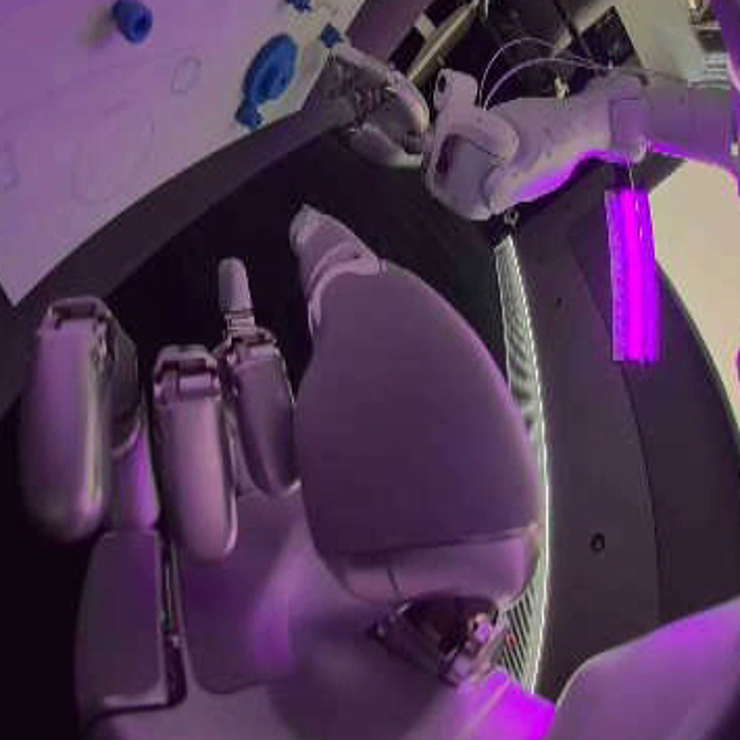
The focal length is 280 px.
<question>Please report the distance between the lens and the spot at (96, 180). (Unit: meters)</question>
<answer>around 0.097 meters</answer>
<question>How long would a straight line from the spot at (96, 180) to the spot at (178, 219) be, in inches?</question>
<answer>around 6.8 inches</answer>
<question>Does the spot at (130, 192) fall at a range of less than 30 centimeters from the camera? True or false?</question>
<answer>true</answer>
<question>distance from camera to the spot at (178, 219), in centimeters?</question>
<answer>around 25.3 centimeters</answer>
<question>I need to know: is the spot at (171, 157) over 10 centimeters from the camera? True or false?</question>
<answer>true</answer>
